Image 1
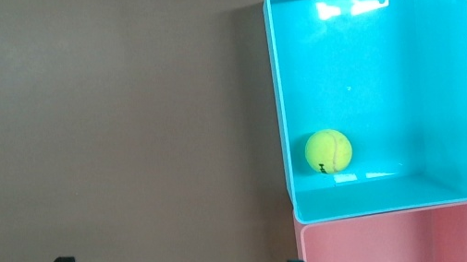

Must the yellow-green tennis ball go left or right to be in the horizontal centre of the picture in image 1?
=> left
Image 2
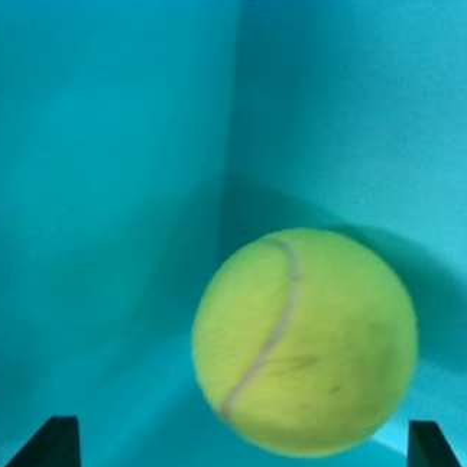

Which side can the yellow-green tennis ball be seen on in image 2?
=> right
